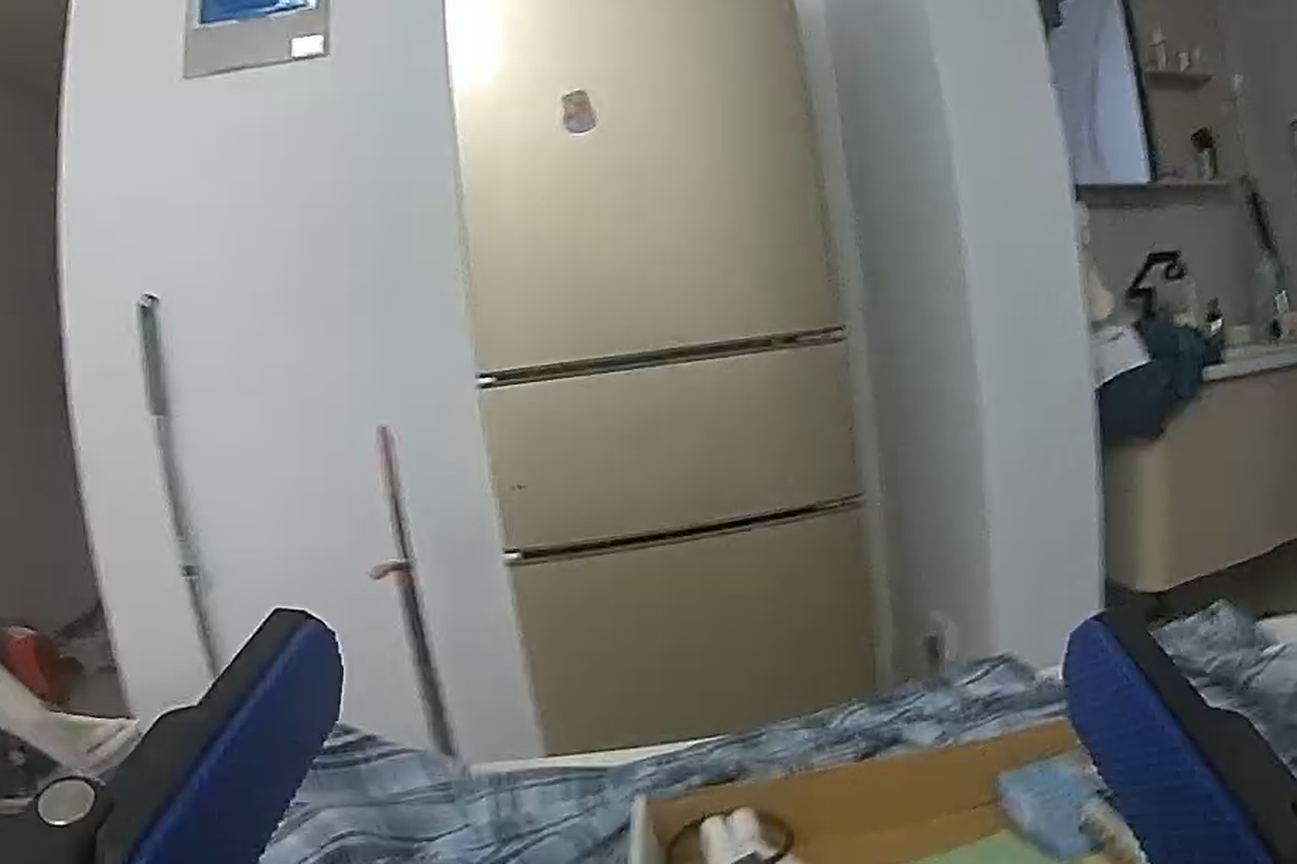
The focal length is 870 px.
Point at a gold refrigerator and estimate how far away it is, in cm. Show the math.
Position in the image: (654, 293)
Edge pixels: (470, 306), (831, 263)
Size in pixels = sqrt((831 - 470)^2 + (306 - 263)^2) = 364 px
Actual size: about 51.2 cm
Depth = focal length * actual size / size in pixels = 870 * 51.2 / 364 = 122.4 cm
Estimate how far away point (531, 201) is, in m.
1.157
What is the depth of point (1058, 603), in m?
1.421
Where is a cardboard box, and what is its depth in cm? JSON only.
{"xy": [890, 809], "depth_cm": 37.5}
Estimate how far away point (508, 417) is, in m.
1.154
